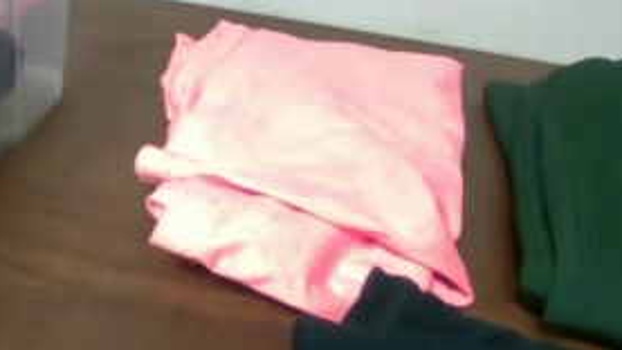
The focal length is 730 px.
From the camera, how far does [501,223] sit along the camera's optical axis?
414mm

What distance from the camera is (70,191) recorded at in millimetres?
375

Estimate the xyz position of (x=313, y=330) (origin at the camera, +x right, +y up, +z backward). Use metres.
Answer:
(0.000, -0.064, -0.297)

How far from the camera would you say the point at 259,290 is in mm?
322

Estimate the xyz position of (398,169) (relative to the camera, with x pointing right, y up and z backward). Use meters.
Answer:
(0.044, 0.002, -0.386)

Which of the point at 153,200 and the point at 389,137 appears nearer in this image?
the point at 153,200

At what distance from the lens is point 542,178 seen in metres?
0.402

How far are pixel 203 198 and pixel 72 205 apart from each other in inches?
3.06

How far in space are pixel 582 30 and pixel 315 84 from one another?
0.264 metres

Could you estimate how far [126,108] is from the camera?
0.453 m

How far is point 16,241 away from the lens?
336mm

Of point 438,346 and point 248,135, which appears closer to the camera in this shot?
point 438,346

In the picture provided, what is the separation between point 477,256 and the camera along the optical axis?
38.5 cm

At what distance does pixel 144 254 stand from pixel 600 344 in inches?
8.39

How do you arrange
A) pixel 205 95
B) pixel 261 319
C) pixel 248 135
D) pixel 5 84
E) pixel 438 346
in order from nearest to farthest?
1. pixel 438 346
2. pixel 261 319
3. pixel 5 84
4. pixel 248 135
5. pixel 205 95

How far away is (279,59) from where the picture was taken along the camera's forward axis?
49.1 cm

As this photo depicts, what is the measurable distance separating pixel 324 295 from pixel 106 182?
0.142 meters

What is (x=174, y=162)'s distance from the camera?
36.4 centimetres

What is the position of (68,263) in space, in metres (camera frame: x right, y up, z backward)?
(-0.114, -0.041, -0.330)

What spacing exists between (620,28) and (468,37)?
0.382 ft

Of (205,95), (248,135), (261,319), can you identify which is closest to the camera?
(261,319)

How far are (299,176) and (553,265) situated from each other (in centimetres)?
12.8

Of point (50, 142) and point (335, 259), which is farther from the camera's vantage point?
point (50, 142)
